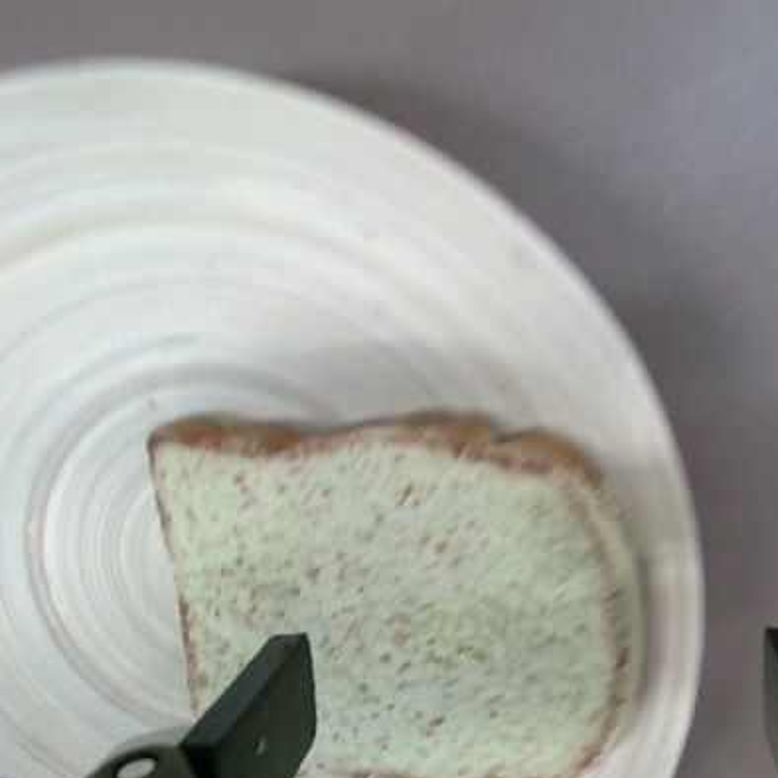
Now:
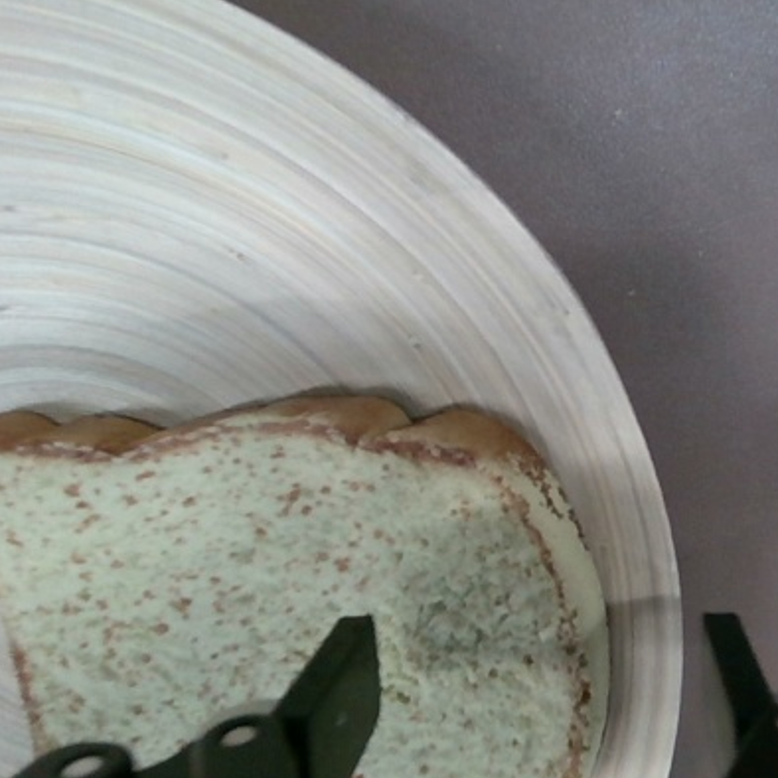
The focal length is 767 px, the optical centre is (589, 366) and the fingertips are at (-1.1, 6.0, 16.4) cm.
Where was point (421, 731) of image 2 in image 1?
[493, 683]
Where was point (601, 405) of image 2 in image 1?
[646, 427]
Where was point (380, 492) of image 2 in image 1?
[475, 491]
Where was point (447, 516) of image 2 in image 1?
[525, 512]
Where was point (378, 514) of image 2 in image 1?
[472, 508]
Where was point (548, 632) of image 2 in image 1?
[597, 607]
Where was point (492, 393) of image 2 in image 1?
[562, 419]
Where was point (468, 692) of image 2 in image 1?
[532, 652]
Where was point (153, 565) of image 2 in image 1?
[294, 540]
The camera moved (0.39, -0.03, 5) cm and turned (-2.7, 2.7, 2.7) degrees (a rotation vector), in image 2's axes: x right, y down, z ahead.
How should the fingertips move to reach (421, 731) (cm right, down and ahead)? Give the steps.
In image 1: (493, 683)
Lens distortion: small
Corrected for the turn = (493, 683) rotated by (2.7, -2.7, -2.7) degrees = (472, 648)
Disparity in y = 648 − 731 = -83 px
Pixels from centre = 648 − 366 = 282 px
Depth = (focal length × move down − pixels from centre × move ahead) ÷ disparity = (767 × (-0.03) − 282 × 5) ÷ (-83) = (-23.01 − 1410) ÷ (-83) = -1433.01 ÷ (-83) = 17.3 cm
Right of the camera = (x − centre x) × depth ÷ focal length = (421 − 589) × 17.3 ÷ 767 = -3.8 cm
Down from the camera = (y − centre y) × depth ÷ focal length = (731 − 366) × 17.3 ÷ 767 = 8.2 cm
Offset = (right, down, depth) − fingertips = (-3.8, 8.2, 17.3) − (-1.1, 6.0, 16.4) = (-2.7, 2.2, 0.9) cm
Between the fingers? no
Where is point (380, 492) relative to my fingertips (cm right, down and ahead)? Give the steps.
In image 1: (475, 491)
Lens distortion: small
Corrected for the turn = (475, 491) rotated by (2.7, -2.7, -2.7) degrees = (444, 461)
Disparity in x = 444 − 380 = 64 px
Pixels from centre = 444 − 589 = -145 px
Depth = (focal length × move right − pixels from centre × move ahead) ÷ disparity = (767 × 0.39 − (-145) × 5) ÷ 64 = (299.13 − (-725)) ÷ 64 = 1024.13 ÷ 64 = 16.0 cm
Right of the camera = (x − centre x) × depth ÷ focal length = (380 − 589) × 16.0 ÷ 767 = -4.4 cm
Down from the camera = (y − centre y) × depth ÷ focal length = (492 − 366) × 16.0 ÷ 767 = 2.6 cm
Offset = (right, down, depth) − fingertips = (-4.4, 2.6, 16.0) − (-1.1, 6.0, 16.4) = (-3.3, -3.4, -0.4) cm
Between the fingers? no
